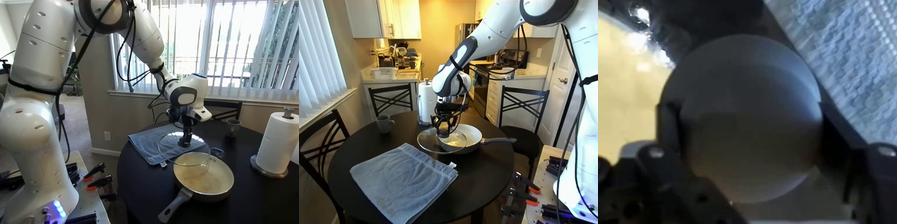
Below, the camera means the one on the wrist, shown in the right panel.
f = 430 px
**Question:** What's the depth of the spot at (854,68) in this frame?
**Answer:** 0.321 meters.

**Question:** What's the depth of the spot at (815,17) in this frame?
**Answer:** 0.301 meters.

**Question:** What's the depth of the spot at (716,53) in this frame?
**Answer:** 0.157 meters.

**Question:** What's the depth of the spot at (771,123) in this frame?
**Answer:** 0.148 meters.

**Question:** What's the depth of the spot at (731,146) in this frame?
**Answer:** 0.147 meters.

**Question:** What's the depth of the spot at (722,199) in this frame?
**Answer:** 0.098 meters.

